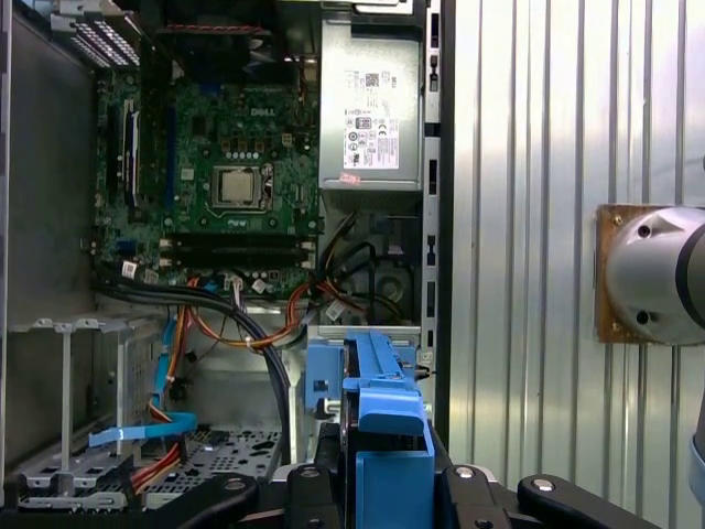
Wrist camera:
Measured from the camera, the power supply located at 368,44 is 33.7 cm away.
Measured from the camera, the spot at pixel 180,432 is 33.2 cm away.
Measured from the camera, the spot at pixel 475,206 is 49.7 cm away.
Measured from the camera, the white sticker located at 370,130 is 33.5 cm away.
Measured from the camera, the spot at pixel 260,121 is 47.1 cm away.
